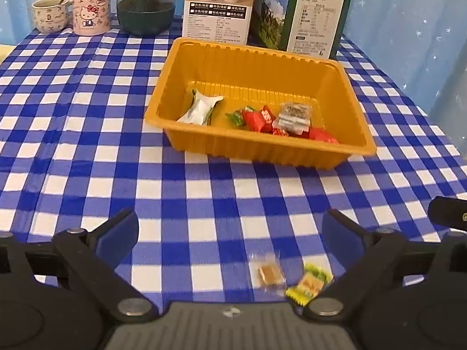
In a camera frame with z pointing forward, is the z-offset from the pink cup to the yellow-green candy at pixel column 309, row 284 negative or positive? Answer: Negative.
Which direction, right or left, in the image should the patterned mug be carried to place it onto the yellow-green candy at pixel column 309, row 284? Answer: Right.
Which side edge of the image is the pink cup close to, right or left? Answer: Left.
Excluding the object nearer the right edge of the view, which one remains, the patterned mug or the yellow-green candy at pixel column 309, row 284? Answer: The patterned mug.
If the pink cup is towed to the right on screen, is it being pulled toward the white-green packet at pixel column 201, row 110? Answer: Yes.
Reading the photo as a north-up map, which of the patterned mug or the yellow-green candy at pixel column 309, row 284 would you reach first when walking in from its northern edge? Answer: The patterned mug.
